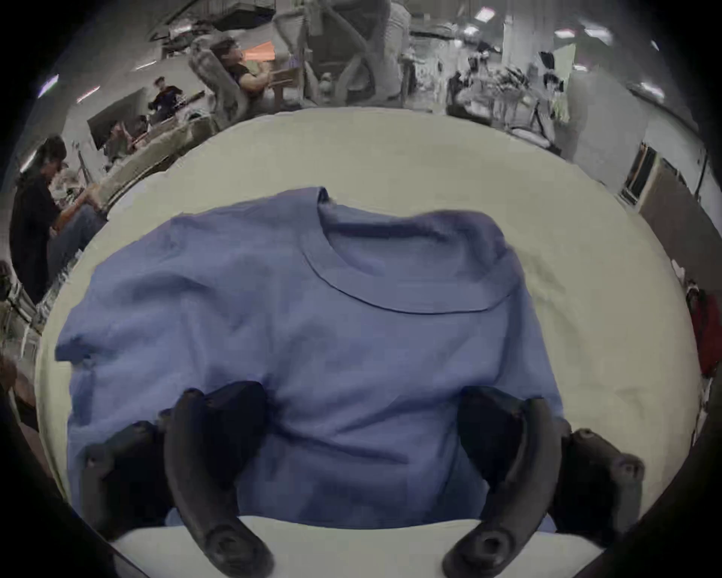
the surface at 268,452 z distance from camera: 7 cm
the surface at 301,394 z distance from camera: 9 cm
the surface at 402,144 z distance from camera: 27 cm
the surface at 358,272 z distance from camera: 11 cm
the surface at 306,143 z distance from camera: 28 cm
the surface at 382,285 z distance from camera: 11 cm
